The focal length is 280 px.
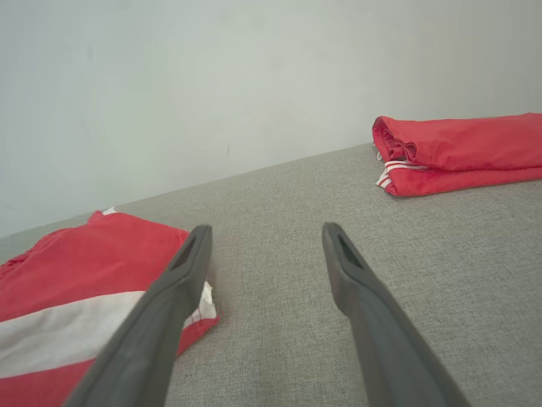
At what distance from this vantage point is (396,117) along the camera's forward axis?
0.560m

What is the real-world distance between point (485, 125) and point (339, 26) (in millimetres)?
327

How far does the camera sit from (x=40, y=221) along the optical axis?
0.699 metres

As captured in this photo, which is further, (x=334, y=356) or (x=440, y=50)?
(x=440, y=50)

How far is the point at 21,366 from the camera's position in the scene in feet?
0.541

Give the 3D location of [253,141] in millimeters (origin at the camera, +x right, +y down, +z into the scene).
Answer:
(-36, -130, 593)

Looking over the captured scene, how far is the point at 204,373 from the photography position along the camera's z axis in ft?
0.552

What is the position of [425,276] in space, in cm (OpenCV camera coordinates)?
(10.8, 5.0, 18.4)

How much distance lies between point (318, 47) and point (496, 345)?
0.518m

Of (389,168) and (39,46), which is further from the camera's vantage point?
(39,46)

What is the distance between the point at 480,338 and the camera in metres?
0.143

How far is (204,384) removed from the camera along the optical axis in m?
0.162

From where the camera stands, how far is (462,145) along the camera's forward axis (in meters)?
0.268

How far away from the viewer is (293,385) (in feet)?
0.489

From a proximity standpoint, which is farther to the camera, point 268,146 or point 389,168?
point 268,146

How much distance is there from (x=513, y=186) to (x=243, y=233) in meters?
0.253

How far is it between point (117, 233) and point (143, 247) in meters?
0.027

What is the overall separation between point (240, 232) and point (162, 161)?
1.355 feet

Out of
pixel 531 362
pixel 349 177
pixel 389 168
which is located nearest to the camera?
pixel 531 362

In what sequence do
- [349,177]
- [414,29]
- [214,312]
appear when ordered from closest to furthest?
[214,312], [349,177], [414,29]

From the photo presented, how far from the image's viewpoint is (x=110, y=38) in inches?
20.43

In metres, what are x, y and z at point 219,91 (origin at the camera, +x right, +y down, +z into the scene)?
(-0.099, -0.215, 0.552)

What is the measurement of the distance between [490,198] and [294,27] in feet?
1.414
